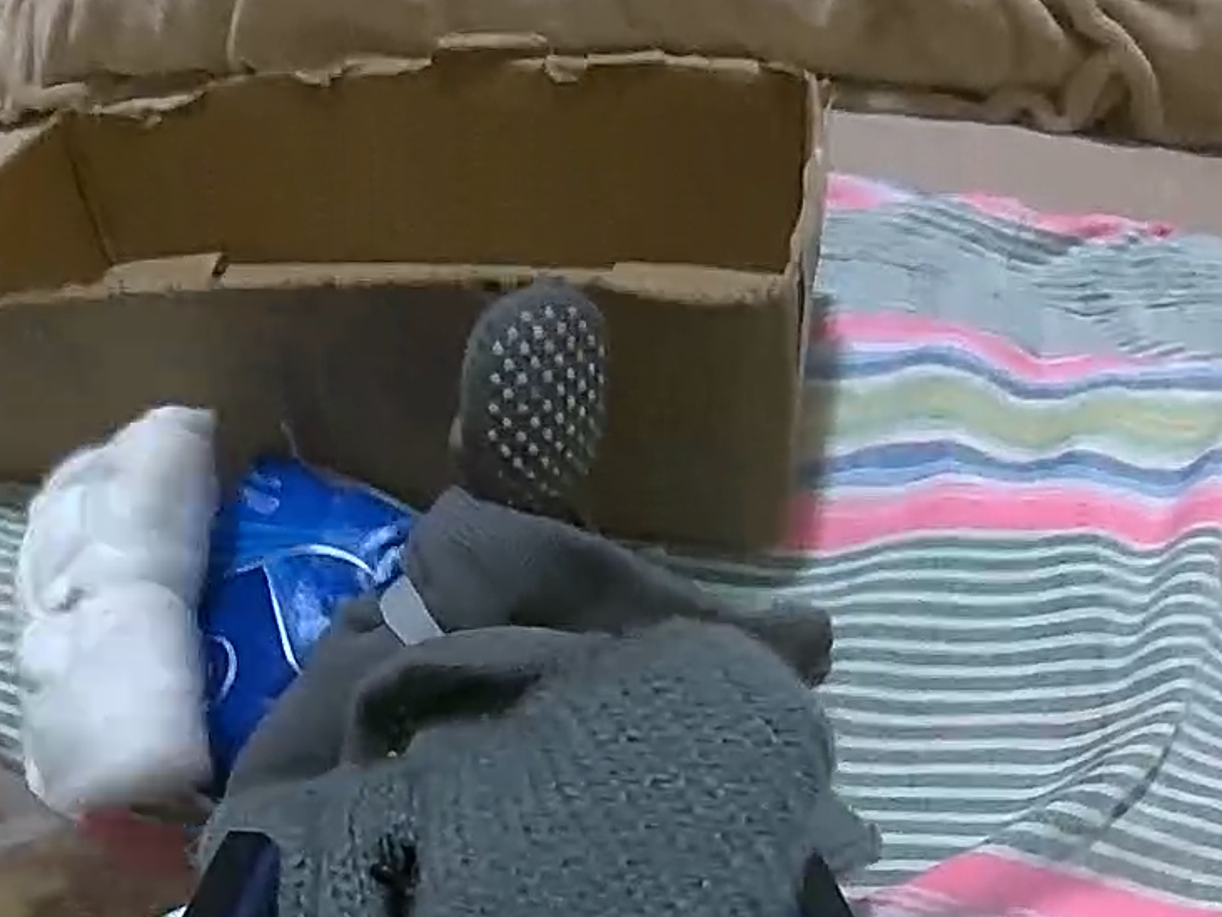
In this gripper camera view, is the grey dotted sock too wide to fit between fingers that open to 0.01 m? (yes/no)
yes
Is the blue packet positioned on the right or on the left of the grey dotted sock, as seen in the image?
left
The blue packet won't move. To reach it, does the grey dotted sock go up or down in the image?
down
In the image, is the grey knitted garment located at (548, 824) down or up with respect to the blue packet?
down
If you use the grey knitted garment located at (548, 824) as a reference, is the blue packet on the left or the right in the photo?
left
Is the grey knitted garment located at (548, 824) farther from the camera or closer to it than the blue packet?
closer
